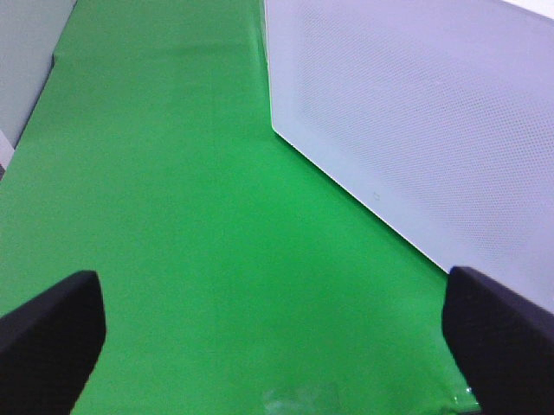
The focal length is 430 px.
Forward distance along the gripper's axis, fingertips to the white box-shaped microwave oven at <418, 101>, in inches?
Roughly 8.9 inches.
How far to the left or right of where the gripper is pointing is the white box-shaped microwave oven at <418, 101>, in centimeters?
Close to 11.2 centimeters to the right.
